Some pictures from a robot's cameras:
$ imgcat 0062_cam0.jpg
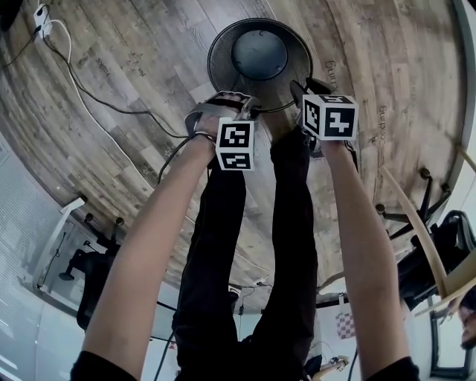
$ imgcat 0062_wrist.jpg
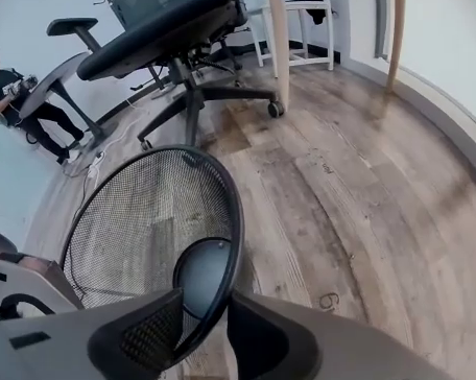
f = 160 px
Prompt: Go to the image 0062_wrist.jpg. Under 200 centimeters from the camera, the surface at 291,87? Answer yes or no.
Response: yes

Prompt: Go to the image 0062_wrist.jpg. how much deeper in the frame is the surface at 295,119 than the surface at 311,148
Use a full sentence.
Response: The depth gap between the surface at 311,148 and the farther surface at 295,119 is 11.4 centimeters.

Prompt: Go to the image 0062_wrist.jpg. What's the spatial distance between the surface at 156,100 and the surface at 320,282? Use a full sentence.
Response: Between the surface at 156,100 and the surface at 320,282, the distance is 175.4 centimeters.

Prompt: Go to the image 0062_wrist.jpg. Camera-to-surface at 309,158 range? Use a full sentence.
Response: The camera sees the surface at 309,158 at a depth of 48.1 centimeters.

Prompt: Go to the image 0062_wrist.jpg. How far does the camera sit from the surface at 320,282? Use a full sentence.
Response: The surface at 320,282 lies at roughly 27.9 centimeters from the camera.

